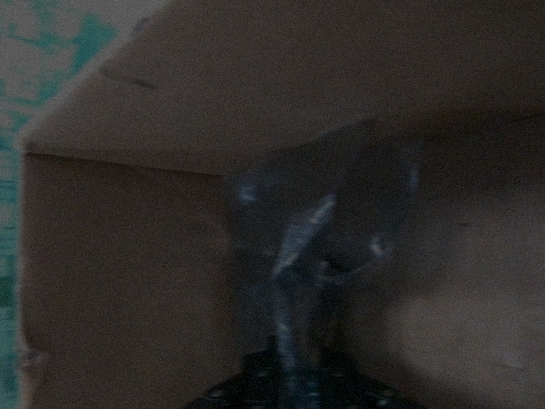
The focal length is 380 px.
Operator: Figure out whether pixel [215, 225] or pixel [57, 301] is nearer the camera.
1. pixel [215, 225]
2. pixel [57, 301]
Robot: 2.
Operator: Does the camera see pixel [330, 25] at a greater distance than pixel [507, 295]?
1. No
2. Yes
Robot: 1.
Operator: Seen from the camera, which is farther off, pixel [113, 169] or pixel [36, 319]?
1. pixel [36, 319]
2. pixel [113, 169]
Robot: 2.
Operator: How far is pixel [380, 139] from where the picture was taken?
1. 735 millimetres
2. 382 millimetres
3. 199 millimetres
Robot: 3.
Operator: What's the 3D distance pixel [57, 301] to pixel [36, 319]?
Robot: 12 millimetres
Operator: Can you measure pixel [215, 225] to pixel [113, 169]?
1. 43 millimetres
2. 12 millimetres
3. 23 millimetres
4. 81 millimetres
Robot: 4.
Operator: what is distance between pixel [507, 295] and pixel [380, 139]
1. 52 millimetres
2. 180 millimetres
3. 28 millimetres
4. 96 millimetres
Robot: 4.
